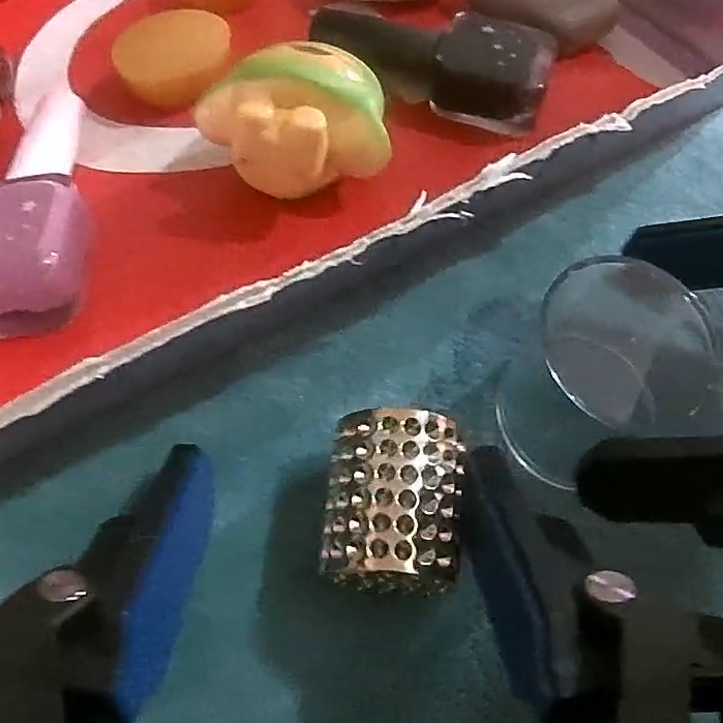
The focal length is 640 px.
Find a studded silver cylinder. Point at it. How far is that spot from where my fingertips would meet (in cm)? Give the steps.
Where the fingertips would meet: pixel (330, 466), depth ~ 13.1 cm
Studded silver cylinder: pixel (397, 459), depth ~ 10.7 cm
Ahead = object depth - fingertip depth = 10.7 - 13.1 = -2.4 cm
Right of the fingertips ~ 1.2 cm
Down from the fingertips ~ -0.7 cm
Distance = sqrt(ahead**2 + right**2 + down**2) = sqrt((-2.4)**2 + 1.2**2 + (-0.7)**2) = 2.8 cm
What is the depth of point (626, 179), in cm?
17.4
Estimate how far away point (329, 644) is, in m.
0.108
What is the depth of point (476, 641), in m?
0.108
